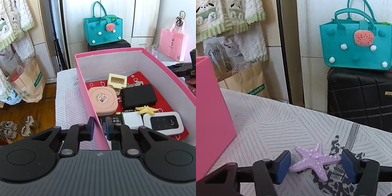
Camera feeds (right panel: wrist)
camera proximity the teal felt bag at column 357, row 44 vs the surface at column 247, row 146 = surface at column 247, row 146
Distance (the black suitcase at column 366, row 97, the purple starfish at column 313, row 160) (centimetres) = 57.0
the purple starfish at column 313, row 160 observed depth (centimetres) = 14.2
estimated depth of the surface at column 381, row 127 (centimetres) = 67.7
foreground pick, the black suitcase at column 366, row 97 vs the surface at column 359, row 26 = surface at column 359, row 26
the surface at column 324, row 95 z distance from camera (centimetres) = 99.0
